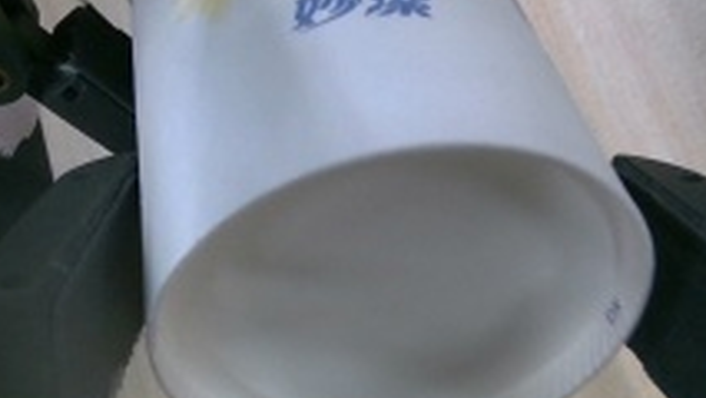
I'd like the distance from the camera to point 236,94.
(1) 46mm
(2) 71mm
2

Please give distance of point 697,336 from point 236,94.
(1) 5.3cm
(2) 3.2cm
1

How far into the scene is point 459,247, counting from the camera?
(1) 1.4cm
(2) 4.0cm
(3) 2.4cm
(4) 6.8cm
4

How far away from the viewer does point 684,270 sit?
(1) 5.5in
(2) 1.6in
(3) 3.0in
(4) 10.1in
3

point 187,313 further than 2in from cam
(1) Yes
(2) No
1

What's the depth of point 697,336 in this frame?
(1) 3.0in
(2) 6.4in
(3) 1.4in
1

